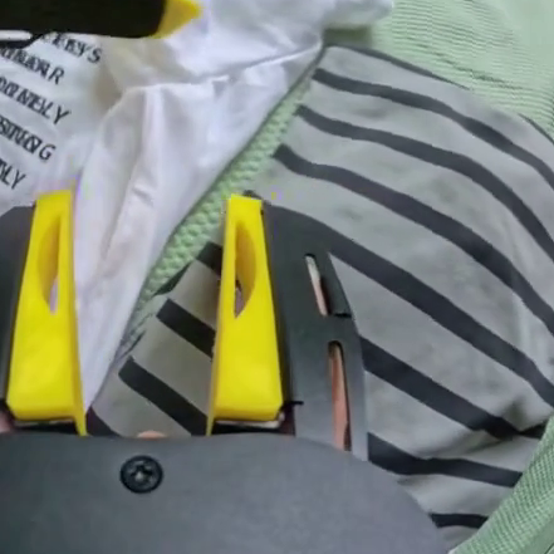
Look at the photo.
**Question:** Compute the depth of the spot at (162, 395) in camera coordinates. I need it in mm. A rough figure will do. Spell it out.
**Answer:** one hundred seventy-one millimetres

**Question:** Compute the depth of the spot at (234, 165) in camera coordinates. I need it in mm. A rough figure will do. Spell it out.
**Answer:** two hundred five millimetres

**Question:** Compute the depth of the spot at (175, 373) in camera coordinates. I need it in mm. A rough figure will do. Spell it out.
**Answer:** one hundred seventy-three millimetres

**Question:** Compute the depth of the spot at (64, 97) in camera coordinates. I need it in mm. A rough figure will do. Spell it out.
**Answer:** one hundred ninety millimetres

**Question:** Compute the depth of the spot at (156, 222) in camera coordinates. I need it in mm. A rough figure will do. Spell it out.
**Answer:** one hundred seventy-three millimetres

